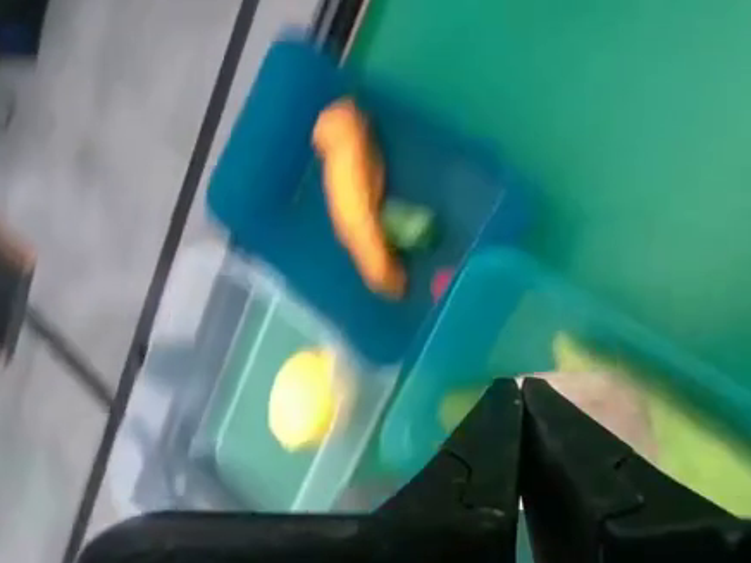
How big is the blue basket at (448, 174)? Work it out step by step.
Real size: about 17.3 cm
Edges: (248, 97), (444, 268)
Apparent size = sqrt((444 - 248)^2 + (268 - 97)^2) = 260 px
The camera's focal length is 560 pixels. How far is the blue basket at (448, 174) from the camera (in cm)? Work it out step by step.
Distance from the camera = focal length * real size / apparent size = 560 * 17.3 / 260 = 37.3 cm
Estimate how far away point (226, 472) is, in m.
0.45
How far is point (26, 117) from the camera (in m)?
2.50
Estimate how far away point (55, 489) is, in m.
2.37
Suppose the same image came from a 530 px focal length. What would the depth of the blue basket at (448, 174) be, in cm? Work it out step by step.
Distance from the camera = focal length * real size / apparent size = 530 * 17.3 / 260 = 35.3 cm
